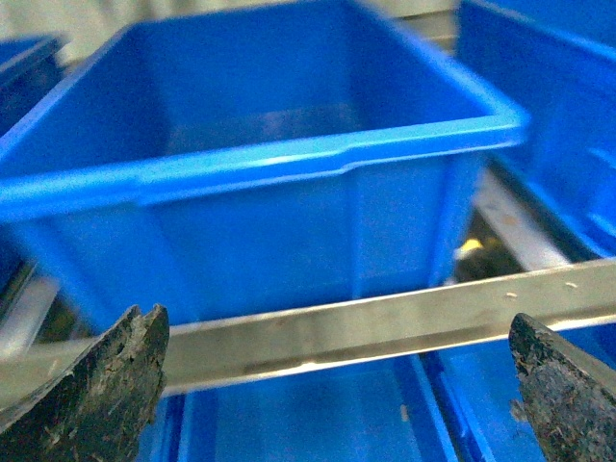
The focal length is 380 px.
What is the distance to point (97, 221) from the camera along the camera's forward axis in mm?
236

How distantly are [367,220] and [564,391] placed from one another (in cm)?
19.5

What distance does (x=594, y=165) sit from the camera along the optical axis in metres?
0.37

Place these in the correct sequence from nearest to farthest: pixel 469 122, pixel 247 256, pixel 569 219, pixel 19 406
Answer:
pixel 19 406 < pixel 469 122 < pixel 247 256 < pixel 569 219

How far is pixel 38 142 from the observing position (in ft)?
0.95

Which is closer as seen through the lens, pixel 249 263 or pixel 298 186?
pixel 298 186

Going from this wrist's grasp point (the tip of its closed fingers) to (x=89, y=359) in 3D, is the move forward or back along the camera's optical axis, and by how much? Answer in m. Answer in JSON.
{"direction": "back", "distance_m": 0.024}

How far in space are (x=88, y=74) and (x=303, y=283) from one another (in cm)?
31.2

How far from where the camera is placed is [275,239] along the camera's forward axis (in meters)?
0.27

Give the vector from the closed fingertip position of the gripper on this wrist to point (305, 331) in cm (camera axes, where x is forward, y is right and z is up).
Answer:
(19.5, -1.0, -5.2)

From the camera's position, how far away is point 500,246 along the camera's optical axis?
0.37 metres

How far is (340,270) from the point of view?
0.997 feet

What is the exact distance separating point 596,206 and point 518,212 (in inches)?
2.69

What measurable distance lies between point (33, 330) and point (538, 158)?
22.07 inches

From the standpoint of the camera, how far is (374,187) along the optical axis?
246 mm

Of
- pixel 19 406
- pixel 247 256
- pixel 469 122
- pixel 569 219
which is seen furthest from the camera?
pixel 569 219

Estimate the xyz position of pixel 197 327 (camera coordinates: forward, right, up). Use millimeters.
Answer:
(282, -82, -68)

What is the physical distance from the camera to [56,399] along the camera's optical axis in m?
0.07

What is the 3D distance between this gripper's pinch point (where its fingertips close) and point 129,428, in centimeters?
5.4

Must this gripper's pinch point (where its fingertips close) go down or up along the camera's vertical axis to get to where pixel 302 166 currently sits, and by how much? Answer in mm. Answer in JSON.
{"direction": "up", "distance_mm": 60}

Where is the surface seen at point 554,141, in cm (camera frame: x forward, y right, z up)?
(41.1, 26.7, 10.2)

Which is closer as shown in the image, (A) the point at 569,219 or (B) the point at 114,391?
(B) the point at 114,391

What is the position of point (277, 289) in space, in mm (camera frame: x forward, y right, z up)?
(308, -25, -43)

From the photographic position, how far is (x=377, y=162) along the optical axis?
0.22 metres

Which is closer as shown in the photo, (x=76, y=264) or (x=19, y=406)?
(x=19, y=406)

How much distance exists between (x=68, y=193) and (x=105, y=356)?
17.1 cm
